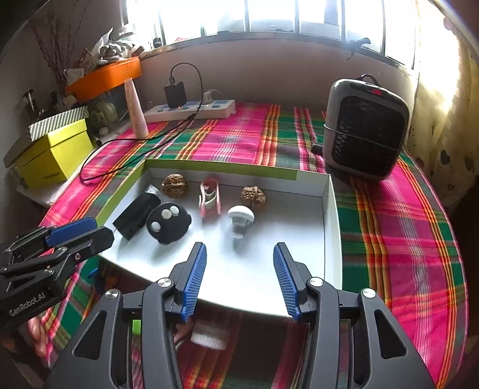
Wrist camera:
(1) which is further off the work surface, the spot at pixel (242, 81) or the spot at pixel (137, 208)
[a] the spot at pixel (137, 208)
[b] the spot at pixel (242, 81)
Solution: b
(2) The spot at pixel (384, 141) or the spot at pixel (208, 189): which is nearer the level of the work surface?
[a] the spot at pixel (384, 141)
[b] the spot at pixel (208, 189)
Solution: b
